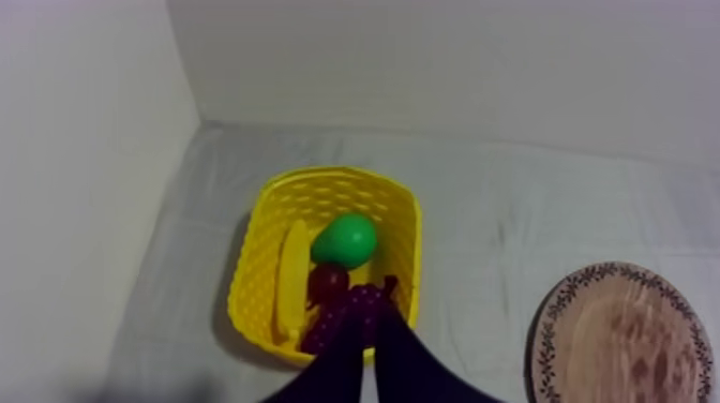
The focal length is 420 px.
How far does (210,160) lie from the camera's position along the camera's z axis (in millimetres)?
672

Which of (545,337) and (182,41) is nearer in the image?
(545,337)

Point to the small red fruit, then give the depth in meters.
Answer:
(328, 281), 0.483 meters

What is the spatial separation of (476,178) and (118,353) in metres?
0.585

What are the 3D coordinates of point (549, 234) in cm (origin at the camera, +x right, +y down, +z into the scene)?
(27.7, 4.3, 56.2)

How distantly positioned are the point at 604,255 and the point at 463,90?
0.337 meters

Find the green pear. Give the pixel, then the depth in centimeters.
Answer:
(346,239), 49.5 centimeters

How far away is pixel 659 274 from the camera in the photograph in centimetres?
50.8

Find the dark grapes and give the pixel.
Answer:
(346, 311)

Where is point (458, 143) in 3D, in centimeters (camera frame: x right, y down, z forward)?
(16.4, -10.4, 67.7)

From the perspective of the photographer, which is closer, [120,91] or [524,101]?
[120,91]

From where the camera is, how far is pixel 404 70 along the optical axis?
615mm

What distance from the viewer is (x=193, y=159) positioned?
0.672 meters

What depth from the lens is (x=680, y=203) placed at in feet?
1.932

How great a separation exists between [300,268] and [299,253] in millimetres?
19

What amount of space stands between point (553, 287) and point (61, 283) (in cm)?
62.2

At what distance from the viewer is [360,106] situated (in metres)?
0.682

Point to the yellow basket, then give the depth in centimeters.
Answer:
(249, 281), 43.2 centimeters

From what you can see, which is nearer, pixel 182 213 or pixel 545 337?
pixel 545 337

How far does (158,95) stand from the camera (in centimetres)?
57.6

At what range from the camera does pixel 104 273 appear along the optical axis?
0.467 m
